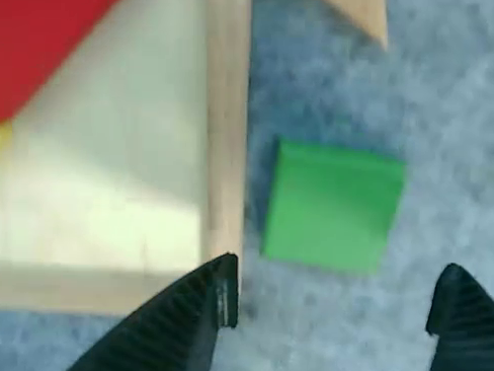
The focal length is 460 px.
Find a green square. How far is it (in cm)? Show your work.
Location: (334, 196)
Edge pixels: (271, 196), (393, 218)
Span in the image = √((393 - 271)² + (218 - 196)²) = 124 px
Actual span ≈ 3.5 cm
Depth = focal length · actual span / span in the image = 460 · 3.5 / 124 = 13.0 cm
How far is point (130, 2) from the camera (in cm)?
11.2
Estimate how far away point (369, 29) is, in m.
0.107
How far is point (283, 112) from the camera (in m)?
0.125
